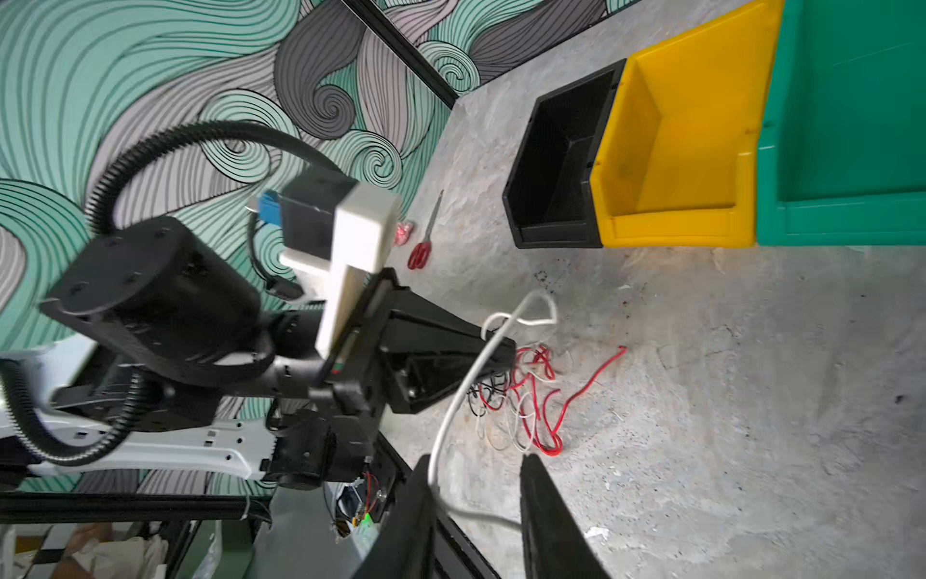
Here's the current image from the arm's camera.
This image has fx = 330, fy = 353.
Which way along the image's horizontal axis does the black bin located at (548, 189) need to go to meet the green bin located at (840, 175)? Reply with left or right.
right
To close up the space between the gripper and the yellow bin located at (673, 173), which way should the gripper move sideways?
right
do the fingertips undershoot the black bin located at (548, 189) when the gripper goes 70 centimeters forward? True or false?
false
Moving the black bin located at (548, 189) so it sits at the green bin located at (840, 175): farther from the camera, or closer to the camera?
closer
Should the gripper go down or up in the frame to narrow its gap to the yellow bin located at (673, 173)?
up
